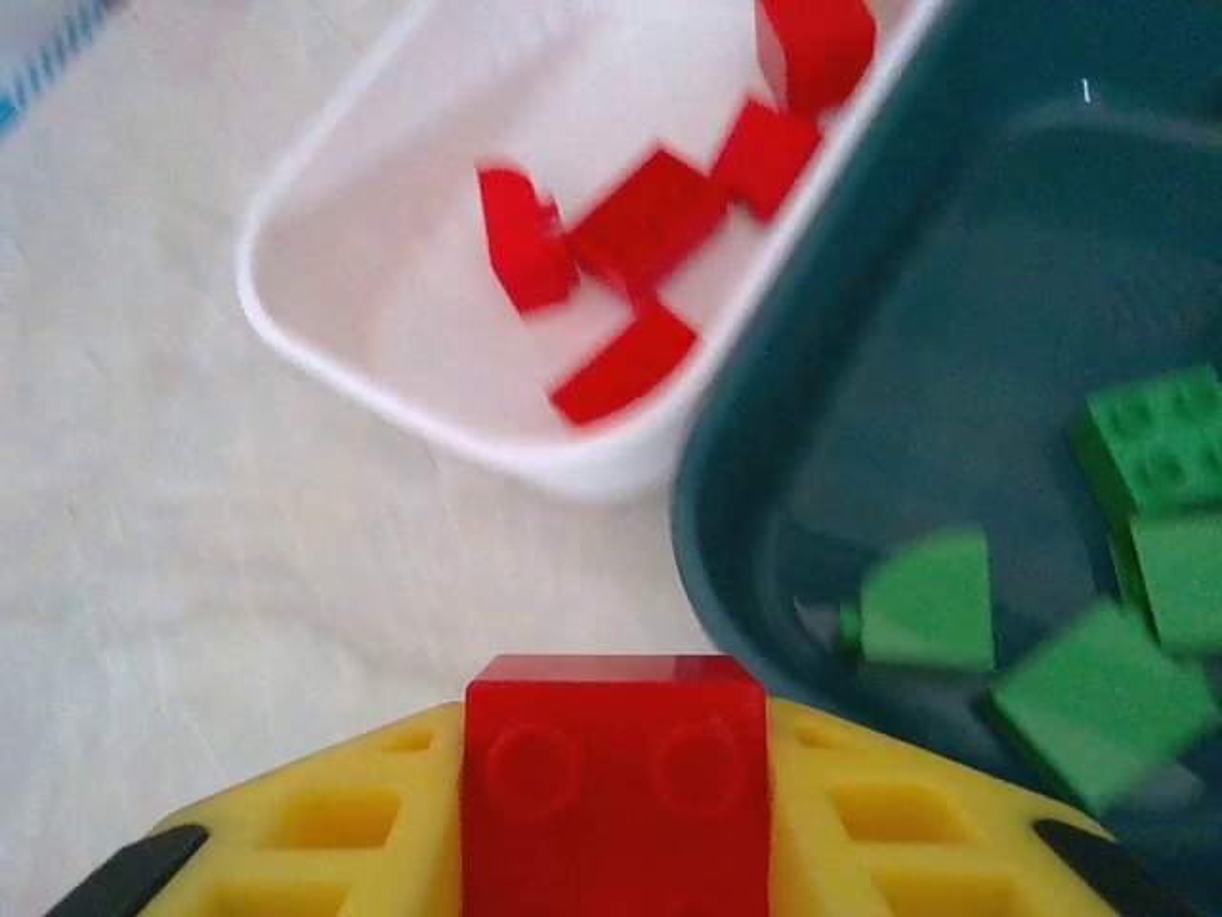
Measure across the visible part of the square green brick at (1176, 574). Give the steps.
True size ≈ 3.3 cm
Edges: (1176, 518), (1176, 652)
Size in pixels = 652 - 518 = 134 px
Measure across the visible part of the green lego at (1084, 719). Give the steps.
True size ≈ 3.8 cm
Edges: (1037, 756), (1166, 657)
Size in pixels = √((1166 - 1037)² + (756 - 657)²) = 163 px
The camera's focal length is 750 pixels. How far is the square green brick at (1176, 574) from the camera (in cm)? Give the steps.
Distance from the camera = focal length · true size / size in pixels = 750 · 3.3 / 134 = 18.5 cm
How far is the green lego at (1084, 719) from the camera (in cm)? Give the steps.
Distance from the camera = focal length · true size / size in pixels = 750 · 3.8 / 163 = 17.5 cm
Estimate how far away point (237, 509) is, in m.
0.277
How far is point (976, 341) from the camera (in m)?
0.231
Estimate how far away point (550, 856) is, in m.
0.073
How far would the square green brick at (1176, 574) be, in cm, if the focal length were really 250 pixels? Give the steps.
Distance from the camera = focal length · true size / size in pixels = 250 · 3.3 / 134 = 6.2 cm
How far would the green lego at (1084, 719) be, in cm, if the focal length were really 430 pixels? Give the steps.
Distance from the camera = focal length · true size / size in pixels = 430 · 3.8 / 163 = 10.0 cm
